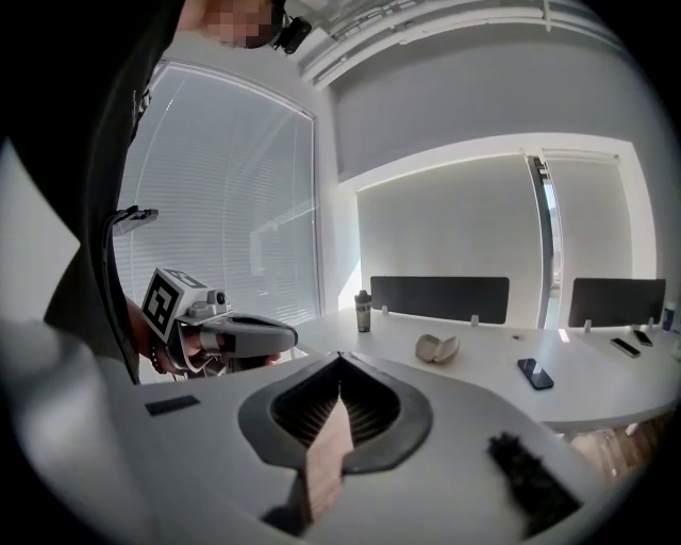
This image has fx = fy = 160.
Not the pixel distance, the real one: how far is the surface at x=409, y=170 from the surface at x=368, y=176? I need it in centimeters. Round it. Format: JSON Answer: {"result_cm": 31}
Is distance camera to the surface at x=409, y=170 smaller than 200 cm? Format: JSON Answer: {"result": true}
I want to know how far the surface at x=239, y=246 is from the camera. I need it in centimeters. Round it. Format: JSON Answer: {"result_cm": 75}
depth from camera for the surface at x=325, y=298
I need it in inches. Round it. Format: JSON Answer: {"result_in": 45}
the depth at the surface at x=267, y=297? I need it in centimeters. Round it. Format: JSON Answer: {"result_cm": 85}
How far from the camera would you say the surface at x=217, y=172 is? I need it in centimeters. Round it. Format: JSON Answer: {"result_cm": 63}
